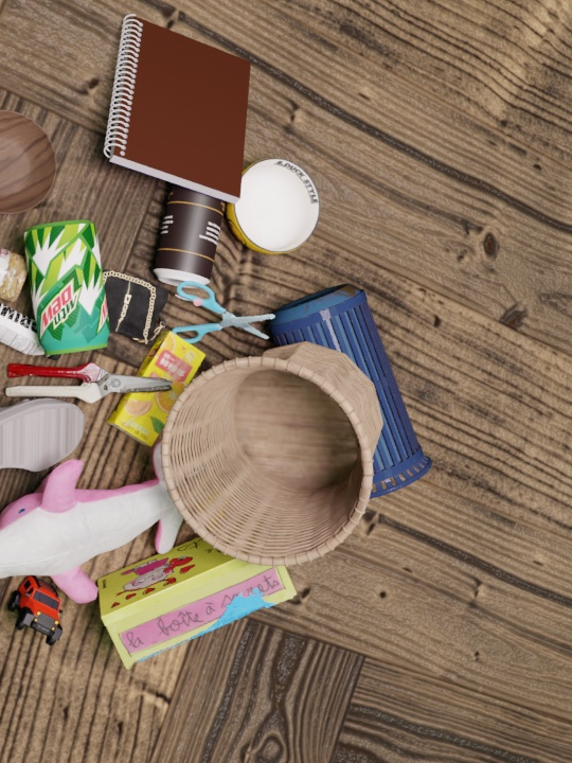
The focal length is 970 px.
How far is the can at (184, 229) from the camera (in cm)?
118.8
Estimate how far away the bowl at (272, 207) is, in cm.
122.1
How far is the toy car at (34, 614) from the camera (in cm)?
112.7
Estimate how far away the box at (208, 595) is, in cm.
115.1
